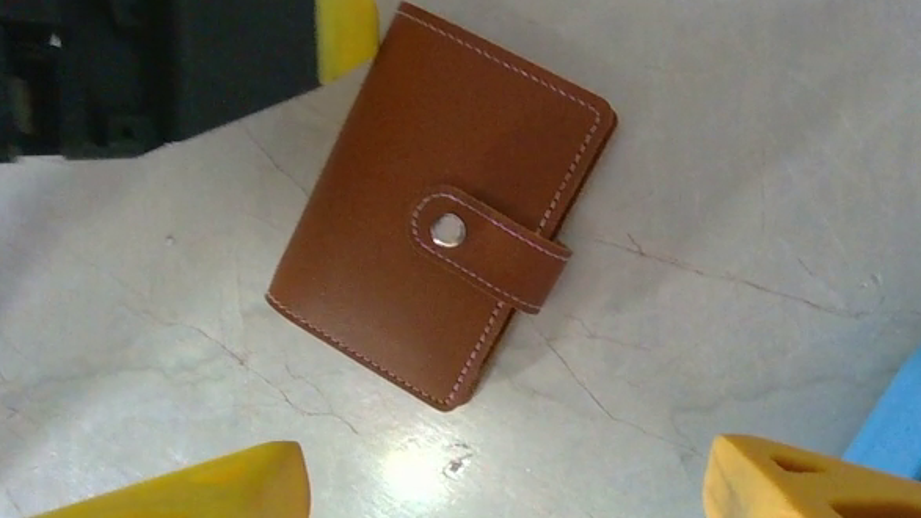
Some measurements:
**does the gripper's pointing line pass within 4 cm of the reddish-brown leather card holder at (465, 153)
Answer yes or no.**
Yes

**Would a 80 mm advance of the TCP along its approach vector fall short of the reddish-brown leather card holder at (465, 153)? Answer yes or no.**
Yes

